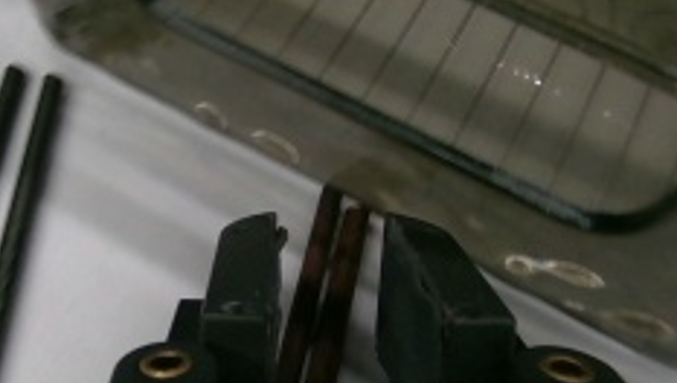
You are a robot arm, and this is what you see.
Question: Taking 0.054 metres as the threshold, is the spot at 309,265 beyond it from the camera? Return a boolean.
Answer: true

